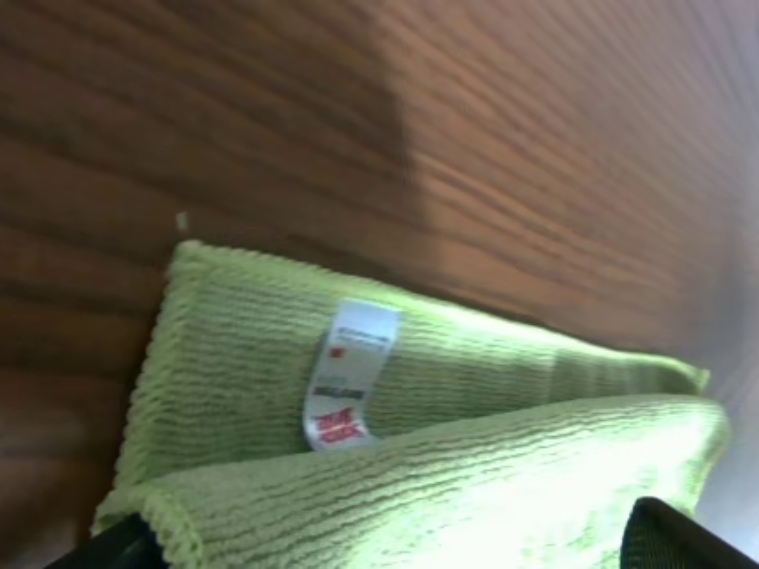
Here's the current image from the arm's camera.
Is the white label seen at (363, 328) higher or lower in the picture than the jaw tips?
The white label seen at (363, 328) is higher in the picture.
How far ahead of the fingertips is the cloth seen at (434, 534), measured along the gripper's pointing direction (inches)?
Looks like 0.9 inches.
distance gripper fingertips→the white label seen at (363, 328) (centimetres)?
Around 5.2 centimetres, I'd say.
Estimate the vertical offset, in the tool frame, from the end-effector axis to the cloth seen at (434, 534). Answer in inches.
Go 1.0 inches down.
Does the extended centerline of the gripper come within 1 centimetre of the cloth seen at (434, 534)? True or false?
False
